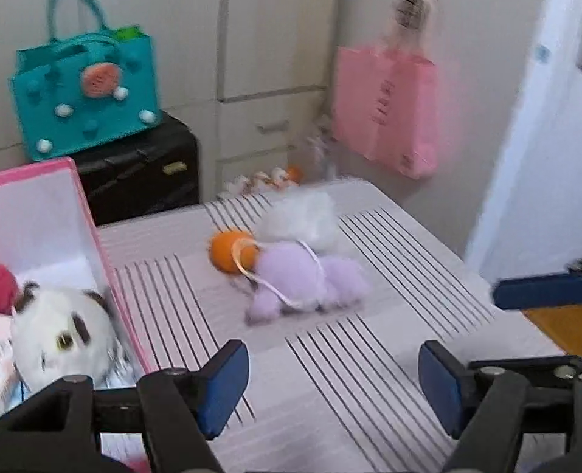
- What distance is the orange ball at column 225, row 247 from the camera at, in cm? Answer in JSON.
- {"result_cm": 42}
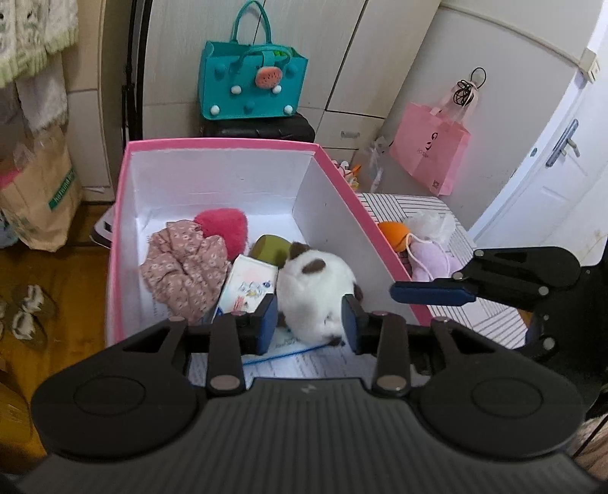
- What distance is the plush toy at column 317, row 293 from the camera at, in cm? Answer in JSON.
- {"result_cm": 22}
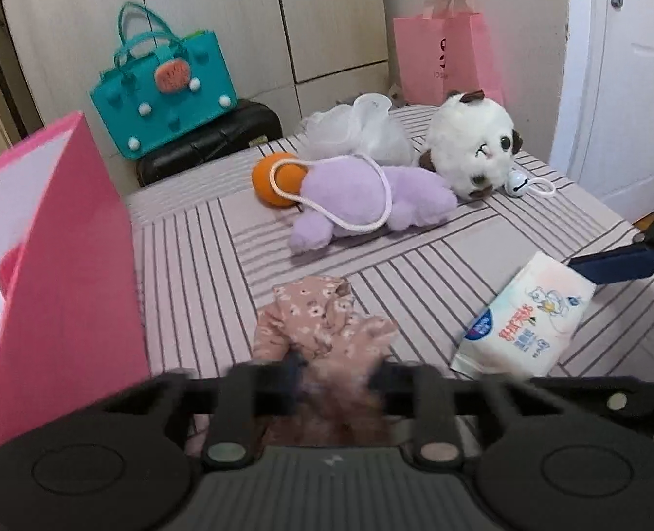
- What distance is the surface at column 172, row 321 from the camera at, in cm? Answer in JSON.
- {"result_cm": 21}
